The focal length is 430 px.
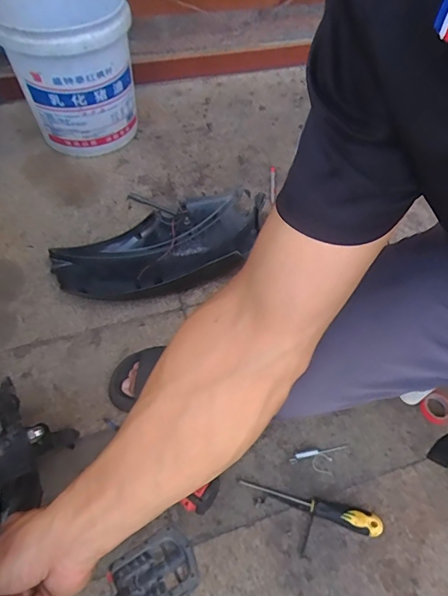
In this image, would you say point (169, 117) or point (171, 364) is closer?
point (171, 364)

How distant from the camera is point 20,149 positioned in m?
1.064

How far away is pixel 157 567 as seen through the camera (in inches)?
20.92

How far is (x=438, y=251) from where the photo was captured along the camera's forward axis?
1.250ft

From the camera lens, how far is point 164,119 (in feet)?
3.825

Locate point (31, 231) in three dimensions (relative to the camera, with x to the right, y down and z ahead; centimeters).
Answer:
(-41.9, -15.0, 95.9)

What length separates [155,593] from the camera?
51.4cm

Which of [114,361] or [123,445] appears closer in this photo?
[123,445]

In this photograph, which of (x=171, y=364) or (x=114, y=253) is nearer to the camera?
(x=171, y=364)

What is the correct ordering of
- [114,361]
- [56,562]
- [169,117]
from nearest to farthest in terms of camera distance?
[56,562]
[114,361]
[169,117]

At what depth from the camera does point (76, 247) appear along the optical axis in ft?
3.024

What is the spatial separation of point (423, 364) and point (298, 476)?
407 millimetres

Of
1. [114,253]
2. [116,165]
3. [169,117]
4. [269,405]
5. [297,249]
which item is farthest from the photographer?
[169,117]

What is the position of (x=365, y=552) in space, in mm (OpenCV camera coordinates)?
(214, 380, 670)

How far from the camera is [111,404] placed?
781mm

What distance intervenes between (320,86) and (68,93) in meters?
0.879

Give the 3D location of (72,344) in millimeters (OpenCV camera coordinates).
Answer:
(-282, 85, 835)

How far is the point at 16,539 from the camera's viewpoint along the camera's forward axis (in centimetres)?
35.4

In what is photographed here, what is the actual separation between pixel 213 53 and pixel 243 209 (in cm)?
60.6

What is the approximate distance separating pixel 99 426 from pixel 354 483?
43.3cm

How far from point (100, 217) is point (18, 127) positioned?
1.215 feet

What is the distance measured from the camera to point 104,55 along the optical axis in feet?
2.941

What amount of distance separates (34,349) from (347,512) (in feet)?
1.980
